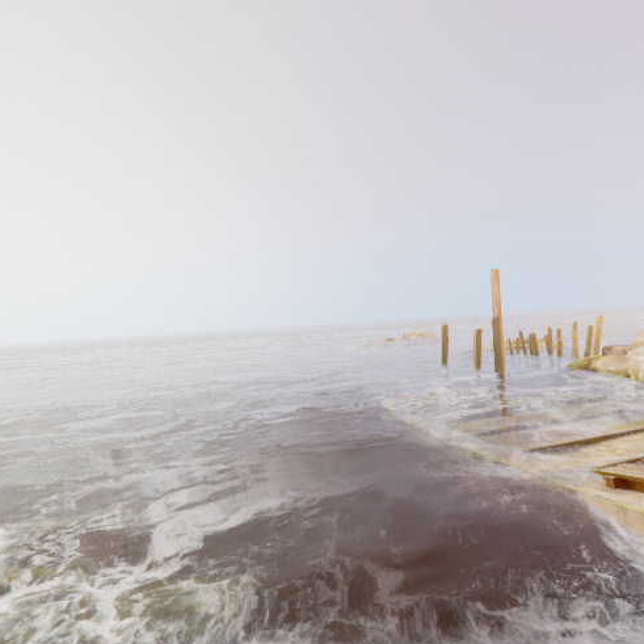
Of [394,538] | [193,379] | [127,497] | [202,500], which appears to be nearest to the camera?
[394,538]

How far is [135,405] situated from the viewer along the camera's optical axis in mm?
23554

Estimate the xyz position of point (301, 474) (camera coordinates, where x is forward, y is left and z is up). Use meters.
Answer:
(10.82, 0.50, -3.96)

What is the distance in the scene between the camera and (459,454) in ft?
29.2

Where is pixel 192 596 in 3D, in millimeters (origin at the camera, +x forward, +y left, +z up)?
(5441, 1627, -3509)

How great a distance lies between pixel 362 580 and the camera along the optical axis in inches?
236

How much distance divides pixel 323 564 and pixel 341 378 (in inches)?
872

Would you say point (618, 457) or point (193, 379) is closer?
point (618, 457)

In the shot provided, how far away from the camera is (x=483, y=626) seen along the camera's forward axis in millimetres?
4600

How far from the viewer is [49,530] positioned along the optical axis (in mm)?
8900

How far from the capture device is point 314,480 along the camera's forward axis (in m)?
10.3

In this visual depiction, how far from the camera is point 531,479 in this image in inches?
272

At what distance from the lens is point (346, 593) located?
225 inches

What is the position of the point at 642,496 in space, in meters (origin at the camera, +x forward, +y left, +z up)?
(5.38, -4.38, -2.40)

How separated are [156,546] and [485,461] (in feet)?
20.1

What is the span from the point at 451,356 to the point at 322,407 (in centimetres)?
2273

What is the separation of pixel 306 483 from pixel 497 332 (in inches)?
531

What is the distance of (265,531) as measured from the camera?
7.65 meters

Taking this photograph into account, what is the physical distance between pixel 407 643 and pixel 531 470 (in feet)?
12.5

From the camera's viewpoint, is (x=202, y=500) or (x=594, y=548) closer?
(x=594, y=548)

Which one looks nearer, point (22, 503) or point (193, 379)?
point (22, 503)

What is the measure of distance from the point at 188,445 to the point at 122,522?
19.9 ft

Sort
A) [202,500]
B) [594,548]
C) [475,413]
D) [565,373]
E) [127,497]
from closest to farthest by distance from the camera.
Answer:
[594,548] → [202,500] → [127,497] → [475,413] → [565,373]
